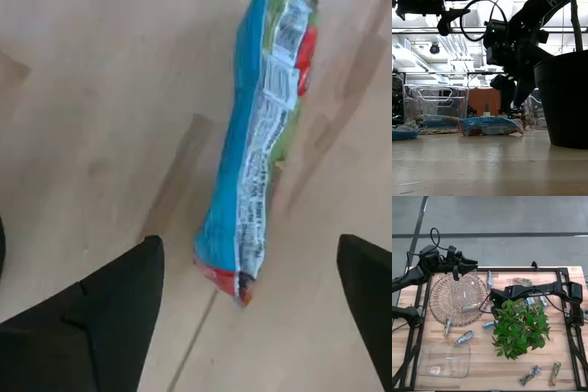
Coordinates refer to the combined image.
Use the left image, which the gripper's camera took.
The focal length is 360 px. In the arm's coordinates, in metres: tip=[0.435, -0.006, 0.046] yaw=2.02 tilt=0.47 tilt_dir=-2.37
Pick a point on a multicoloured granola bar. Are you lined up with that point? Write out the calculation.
Multicoloured granola bar: pixel (262, 142)
Spot straight below the gripper: (264, 246)
Error right in the image: about 0.000 m
Error up in the image: about 0.041 m
Image right, in the arm's axes = (cos(yaw), sin(yaw)) = (cos(2.02), sin(2.02)) = (-0.434, 0.901)
Image up, in the arm's axes = (-sin(yaw), cos(yaw)) = (-0.901, -0.434)
Move = error right * image right + error up * image up = 0.000 * (-0.434, 0.901) + 0.041 * (-0.901, -0.434) = (-0.037, -0.018) m
Goal = tip + move = (0.435, -0.006) + (-0.037, -0.018) = (0.398, -0.024) m
Distance to move = sqrt((-0.037)^2 + (-0.018)^2) = 0.041 m
Lined up (within 0.02 m)? 0.041 >= 0.02, so no
